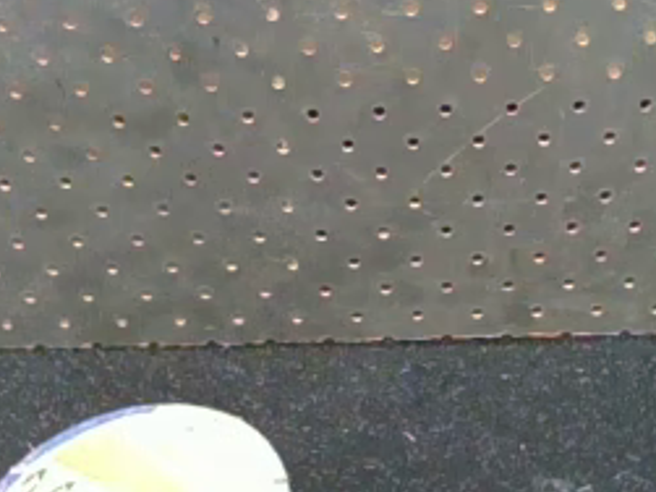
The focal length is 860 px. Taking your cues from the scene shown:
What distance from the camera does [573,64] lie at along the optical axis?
320 mm

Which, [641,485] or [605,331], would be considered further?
[605,331]

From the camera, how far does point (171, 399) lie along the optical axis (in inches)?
13.96

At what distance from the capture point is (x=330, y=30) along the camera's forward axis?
323mm

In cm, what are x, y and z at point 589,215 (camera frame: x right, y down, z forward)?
(10.7, -1.2, 34.4)

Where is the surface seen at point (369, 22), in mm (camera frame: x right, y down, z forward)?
(16, -84, 320)

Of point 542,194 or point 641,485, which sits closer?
point 641,485

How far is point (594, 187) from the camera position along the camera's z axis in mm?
339

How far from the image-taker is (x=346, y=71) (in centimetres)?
32.9

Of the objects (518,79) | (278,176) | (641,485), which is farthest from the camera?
(278,176)

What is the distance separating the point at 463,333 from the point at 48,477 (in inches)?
7.20

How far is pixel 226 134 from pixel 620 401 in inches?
7.41

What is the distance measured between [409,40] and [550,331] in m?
0.139

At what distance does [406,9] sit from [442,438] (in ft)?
0.529

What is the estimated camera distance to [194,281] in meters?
0.371

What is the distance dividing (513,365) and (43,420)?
7.60 inches

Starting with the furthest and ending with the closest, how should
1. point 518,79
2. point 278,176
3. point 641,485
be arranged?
1. point 278,176
2. point 518,79
3. point 641,485

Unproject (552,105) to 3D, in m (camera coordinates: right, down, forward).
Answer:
(0.087, -0.054, 0.327)

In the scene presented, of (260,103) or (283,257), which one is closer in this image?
(260,103)

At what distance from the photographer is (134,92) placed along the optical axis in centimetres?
34.0

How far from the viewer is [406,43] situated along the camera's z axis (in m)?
0.322

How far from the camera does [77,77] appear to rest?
1.112 feet

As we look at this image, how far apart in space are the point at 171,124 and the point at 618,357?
8.18 inches
